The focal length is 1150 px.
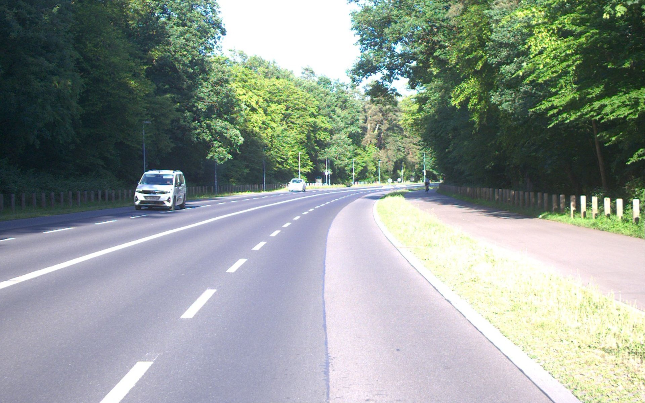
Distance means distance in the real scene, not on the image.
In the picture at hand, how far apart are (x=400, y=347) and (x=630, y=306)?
12.6ft

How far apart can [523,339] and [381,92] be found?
60930 mm

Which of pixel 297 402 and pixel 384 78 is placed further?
pixel 384 78

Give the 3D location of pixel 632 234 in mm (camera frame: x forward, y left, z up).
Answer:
(28224, -7646, -916)

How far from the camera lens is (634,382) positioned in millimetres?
8611

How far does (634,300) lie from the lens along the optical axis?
1416 centimetres

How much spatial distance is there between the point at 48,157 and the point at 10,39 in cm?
3044

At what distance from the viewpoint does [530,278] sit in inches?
648

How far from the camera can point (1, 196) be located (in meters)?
47.3

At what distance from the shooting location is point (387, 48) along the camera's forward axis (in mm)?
63242

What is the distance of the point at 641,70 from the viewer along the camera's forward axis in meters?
35.1

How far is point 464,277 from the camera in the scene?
687 inches

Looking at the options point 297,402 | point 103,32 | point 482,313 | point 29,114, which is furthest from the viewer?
point 103,32

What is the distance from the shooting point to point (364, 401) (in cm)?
789

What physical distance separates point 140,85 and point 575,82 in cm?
4555

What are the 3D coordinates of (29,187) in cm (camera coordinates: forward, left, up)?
(5615, 1417, 49)

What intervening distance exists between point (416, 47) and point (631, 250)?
37.1m

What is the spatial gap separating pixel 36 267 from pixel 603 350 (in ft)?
34.6

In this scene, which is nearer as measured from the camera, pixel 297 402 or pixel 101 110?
pixel 297 402

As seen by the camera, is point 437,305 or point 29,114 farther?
point 29,114

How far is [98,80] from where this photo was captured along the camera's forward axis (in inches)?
2833

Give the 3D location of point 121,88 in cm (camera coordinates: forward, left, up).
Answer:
(6794, 1172, 641)

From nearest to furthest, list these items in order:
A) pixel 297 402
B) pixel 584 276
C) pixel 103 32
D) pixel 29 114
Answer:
pixel 297 402, pixel 584 276, pixel 29 114, pixel 103 32
